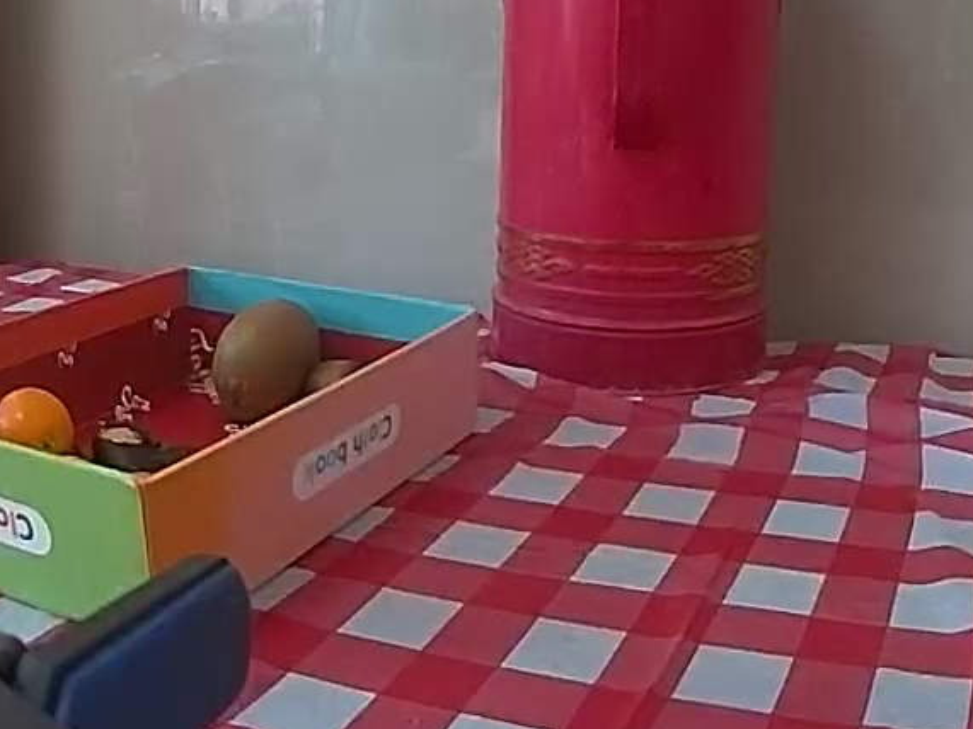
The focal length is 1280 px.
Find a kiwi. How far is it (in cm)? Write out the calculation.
Pixel: (264, 351)
Edges: (211, 384), (320, 330)
Span in pixels = √((320 − 211)² + (384 − 330)²) = 122 px
Physical span ≈ 5.5 cm
Distance = focal length × physical span ÷ span in pixels = 1280 × 5.5 ÷ 122 = 57.7 cm
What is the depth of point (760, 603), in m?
0.413
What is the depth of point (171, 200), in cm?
86.2
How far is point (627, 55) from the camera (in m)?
0.580
